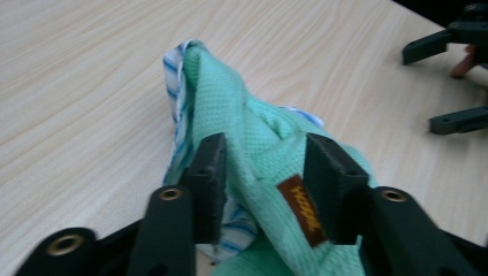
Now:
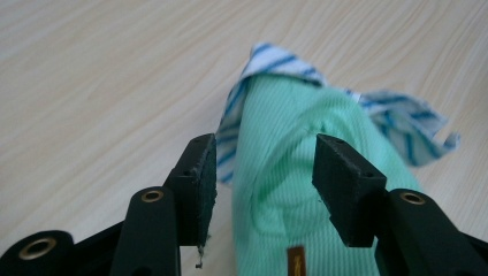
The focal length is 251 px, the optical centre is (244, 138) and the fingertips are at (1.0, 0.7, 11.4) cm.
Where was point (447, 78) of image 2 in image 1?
[345, 77]
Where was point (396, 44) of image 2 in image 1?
[303, 47]
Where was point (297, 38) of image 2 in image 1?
[211, 39]
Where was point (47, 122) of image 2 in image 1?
out of view
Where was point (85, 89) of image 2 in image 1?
out of view
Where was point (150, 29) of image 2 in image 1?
[47, 25]
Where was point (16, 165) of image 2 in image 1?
out of view
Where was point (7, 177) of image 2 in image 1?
out of view
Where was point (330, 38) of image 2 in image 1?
[244, 39]
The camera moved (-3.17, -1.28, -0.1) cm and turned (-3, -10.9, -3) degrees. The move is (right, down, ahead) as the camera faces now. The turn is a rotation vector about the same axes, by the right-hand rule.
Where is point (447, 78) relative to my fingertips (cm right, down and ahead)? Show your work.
In image 1: (345, 77)
Lens distortion: small
With the camera's turn undone = (345, 77) rotated by (3, 10.9, 3) degrees = (412, 63)
Parallax in x = 412 - 447 = -35 px
Pixels from centre = 412 - 244 = 168 px
Depth = (focal length · move right - pixels from centre · move ahead) / parallax = (251 · (-3.17) - 168 · (-0.1)) / (-35) = (-795.67 - (-16.8)) / (-35) = -778.87 / (-35) = 22.3 cm
Right of the camera ≈ 18.3 cm
Down from the camera ≈ -5.4 cm
Offset = (right, down, depth) - fingertips = (18.3, -5.4, 22.3) - (1.0, 0.7, 11.4) = (17.3, -6.1, 10.9) cm
Between the fingers? no
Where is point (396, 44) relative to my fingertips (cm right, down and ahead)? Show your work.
In image 1: (303, 47)
Lens distortion: small
With the camera's turn undone = (303, 47) rotated by (3, 10.9, 3) degrees = (364, 30)
Parallax in x = 364 - 396 = -32 px
Pixels from centre = 364 - 244 = 120 px
Depth = (focal length · move right - pixels from centre · move ahead) / parallax = (251 · (-3.17) - 120 · (-0.1)) / (-32) = (-795.67 - (-12)) / (-32) = -783.67 / (-32) = 24.5 cm
Right of the camera ≈ 15.1 cm
Down from the camera ≈ -9.3 cm
Offset = (right, down, depth) - fingertips = (15.1, -9.3, 24.5) - (1.0, 0.7, 11.4) = (14.1, -10.0, 13.1) cm
Between the fingers? no
